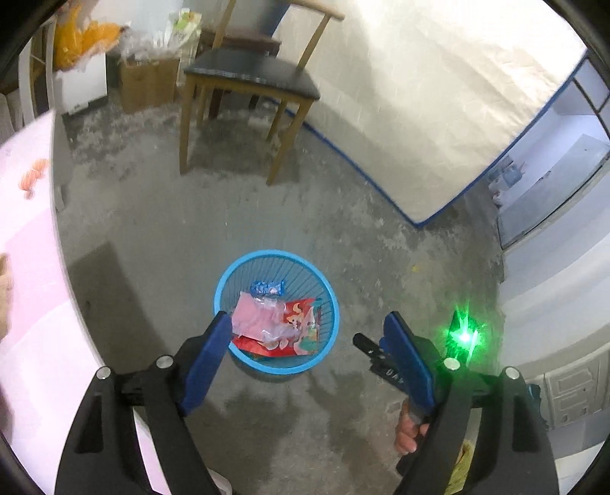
point (x=223, y=279) further than 0.9m from cam
True or false?
false
For this image, determine the depth of point (x=349, y=142).
I'd say 1.132m.
Guess how far point (x=165, y=216) is from the lens.
I'd estimate 0.647m.
